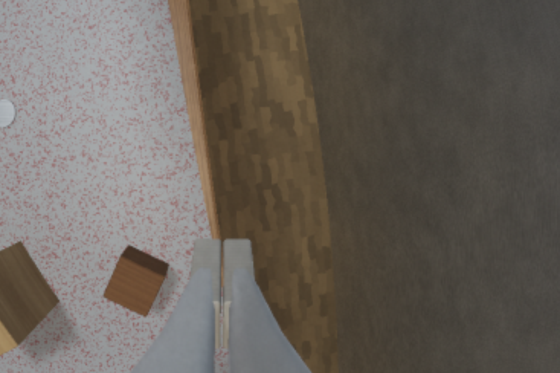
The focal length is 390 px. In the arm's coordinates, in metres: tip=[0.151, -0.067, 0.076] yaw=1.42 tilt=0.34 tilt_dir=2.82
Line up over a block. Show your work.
Block: at (136, 280)
Where the gripper would land: (212, 214)
Error right in the picture: about -0.047 m
Error up in the picture: about -0.037 m
Picture right, in the arm's axes = (cos(yaw), sin(yaw)) = (cos(1.42), sin(1.42)) = (0.150, 0.989)
Picture up, in the arm's axes = (-sin(yaw), cos(yaw)) = (-0.989, 0.150)
Move = error right * picture right + error up * picture up = -0.047 * (0.150, 0.989) + (-0.037) * (-0.989, 0.150) = (0.030, -0.052) m
New position = tip + move = (0.151, -0.067) + (0.030, -0.052) = (0.181, -0.119) m
Length of the move = sqrt(0.030^2 + (-0.052)^2) = 0.060 m
Lined up before the move (within 0.02 m)? 0.060 >= 0.02, so no
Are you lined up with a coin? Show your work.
Coin: at (3, 113)
Where the gripper would land: (212, 214)
Error right in the picture: about -0.151 m
Error up in the picture: about 0.069 m
Picture right, in the arm's axes = (cos(yaw), sin(yaw)) = (cos(1.42), sin(1.42)) = (0.150, 0.989)
Picture up, in the arm's axes = (-sin(yaw), cos(yaw)) = (-0.989, 0.150)
Move = error right * picture right + error up * picture up = -0.151 * (0.150, 0.989) + 0.069 * (-0.989, 0.150) = (-0.091, -0.139) m
New position = tip + move = (0.151, -0.067) + (-0.091, -0.139) = (0.060, -0.206) m
Length of the move = sqrt((-0.091)^2 + (-0.139)^2) = 0.166 m
Lined up (within 0.02 m)? 0.166 >= 0.02, so no
